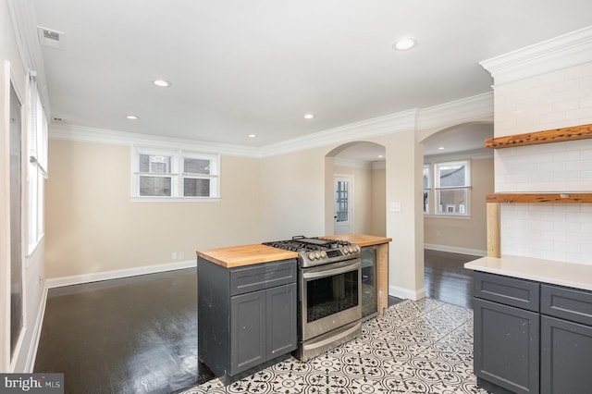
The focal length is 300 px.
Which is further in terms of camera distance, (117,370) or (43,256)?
(43,256)

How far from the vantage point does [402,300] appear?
4.16m

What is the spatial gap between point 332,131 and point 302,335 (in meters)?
3.55

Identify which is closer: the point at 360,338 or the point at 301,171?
the point at 360,338

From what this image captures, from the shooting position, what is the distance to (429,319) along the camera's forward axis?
3.49 metres

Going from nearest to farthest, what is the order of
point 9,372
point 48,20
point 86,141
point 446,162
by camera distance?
point 9,372 < point 48,20 < point 86,141 < point 446,162

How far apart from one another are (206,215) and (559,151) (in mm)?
5755

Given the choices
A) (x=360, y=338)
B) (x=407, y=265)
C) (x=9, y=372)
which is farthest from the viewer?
(x=407, y=265)

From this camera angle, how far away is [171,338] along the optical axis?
306 centimetres

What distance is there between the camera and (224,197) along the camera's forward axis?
21.8 feet

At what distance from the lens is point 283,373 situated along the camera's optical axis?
8.00 ft

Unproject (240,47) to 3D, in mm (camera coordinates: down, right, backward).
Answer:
(-1214, -447, -2402)

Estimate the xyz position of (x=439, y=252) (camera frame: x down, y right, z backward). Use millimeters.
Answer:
(1457, 3807, -7824)

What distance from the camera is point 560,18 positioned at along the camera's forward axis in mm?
2033

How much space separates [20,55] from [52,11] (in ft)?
1.56

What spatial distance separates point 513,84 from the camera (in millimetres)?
2656

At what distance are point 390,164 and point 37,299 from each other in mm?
4748

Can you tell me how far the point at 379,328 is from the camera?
3270 millimetres

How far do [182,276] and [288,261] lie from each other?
12.1ft

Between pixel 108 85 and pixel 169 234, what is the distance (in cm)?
340

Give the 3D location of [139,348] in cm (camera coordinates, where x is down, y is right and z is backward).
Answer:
(146, -151, -285)

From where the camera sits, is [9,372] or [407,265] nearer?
[9,372]

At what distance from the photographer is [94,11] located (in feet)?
6.35
